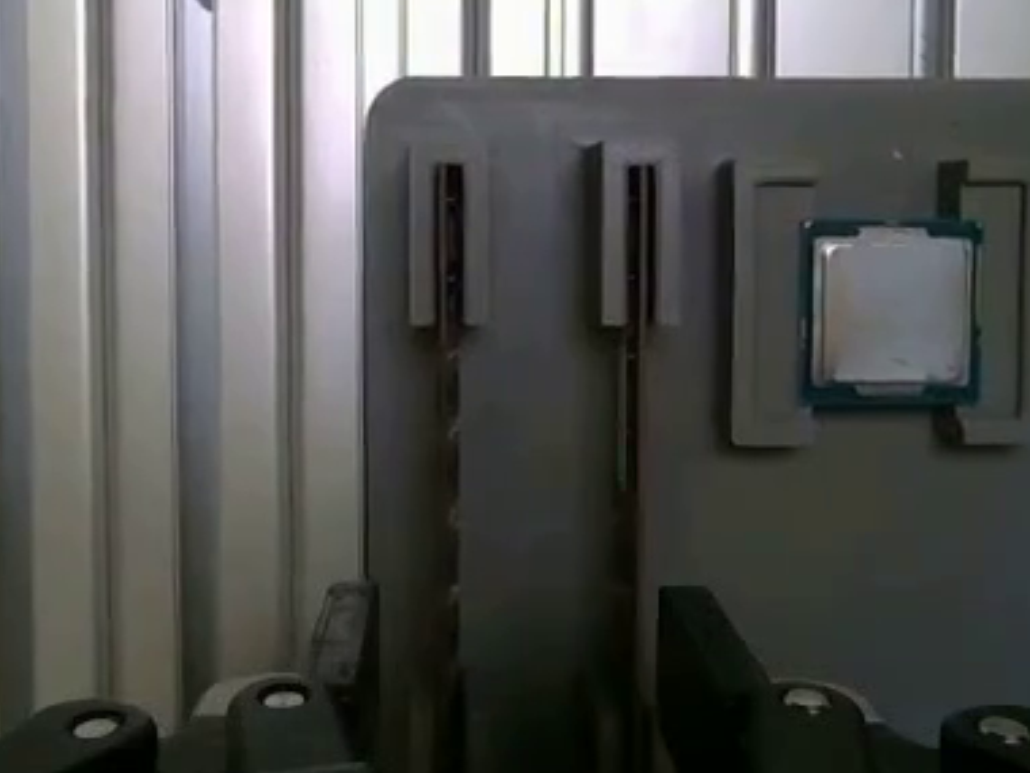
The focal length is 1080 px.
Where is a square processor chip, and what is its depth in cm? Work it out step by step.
Position in the image: (890, 286)
Edge pixels: (890, 223), (890, 405)
Apparent span = 405 - 223 = 182 px
True span ≈ 3.6 cm
Distance = focal length × true span / apparent span = 1080 × 3.6 / 182 = 21.4 cm
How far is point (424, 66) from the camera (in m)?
0.228
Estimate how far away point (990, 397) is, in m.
0.216
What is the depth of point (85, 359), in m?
0.230
